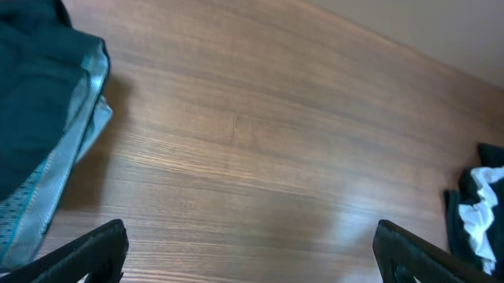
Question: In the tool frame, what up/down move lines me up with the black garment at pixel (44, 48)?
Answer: 4.6 centimetres up

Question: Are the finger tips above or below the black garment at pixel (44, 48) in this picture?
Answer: below

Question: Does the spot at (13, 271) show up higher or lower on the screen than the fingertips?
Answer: lower

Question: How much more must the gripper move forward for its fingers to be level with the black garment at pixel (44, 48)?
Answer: 19.2 centimetres

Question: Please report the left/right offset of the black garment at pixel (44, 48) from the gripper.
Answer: 20.4 centimetres to the left

